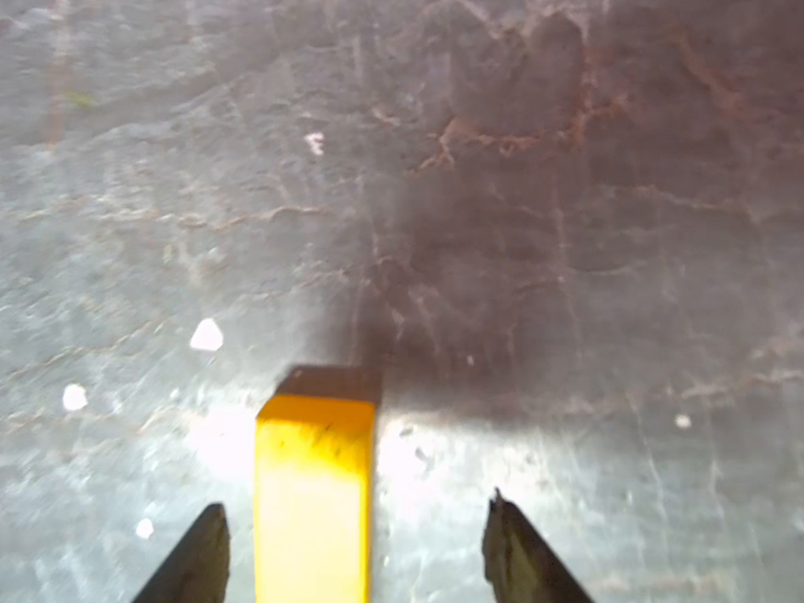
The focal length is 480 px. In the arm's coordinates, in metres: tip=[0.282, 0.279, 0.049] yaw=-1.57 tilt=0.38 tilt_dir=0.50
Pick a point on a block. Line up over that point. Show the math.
Block: at (314, 548)
Spot straight below the gripper: (377, 463)
Error right in the image ≈ -0.016 m
Error up in the image ≈ -0.022 m
Image right, in the arm's axes = (cos(yaw), sin(yaw)) = (cos(-1.57), sin(-1.57)) = (0.001, -1.000)
Image up, in the arm's axes = (-sin(yaw), cos(yaw)) = (1.000, 0.001)
Move = error right × image right + error up × image up = -0.016 × (0.001, -1.000) + (-0.022) × (1.000, 0.001) = (-0.022, 0.016) m
New position = tip + move = (0.282, 0.279) + (-0.022, 0.016) = (0.260, 0.295) m
Distance to move = √((-0.022)² + 0.016²) = 0.027 m
Lined up already (within 0.02 m)? 0.027 ≥ 0.02, so no
